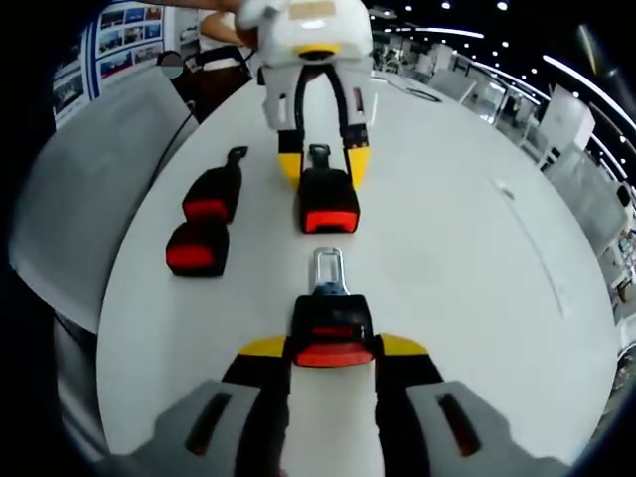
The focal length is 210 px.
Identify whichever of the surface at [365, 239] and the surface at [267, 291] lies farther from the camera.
Farther: the surface at [365, 239]
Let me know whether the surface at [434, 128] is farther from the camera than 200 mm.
Yes
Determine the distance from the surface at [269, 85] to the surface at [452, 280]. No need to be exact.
Approximately 237 mm.
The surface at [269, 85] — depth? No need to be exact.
135 mm from the camera.
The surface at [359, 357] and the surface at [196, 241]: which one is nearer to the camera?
That would be the surface at [359, 357].
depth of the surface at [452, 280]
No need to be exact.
It's roughly 169 mm from the lens.
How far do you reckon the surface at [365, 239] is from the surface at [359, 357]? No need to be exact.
Around 108 mm, point to point.
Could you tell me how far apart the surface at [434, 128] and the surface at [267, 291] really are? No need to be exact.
~519 mm
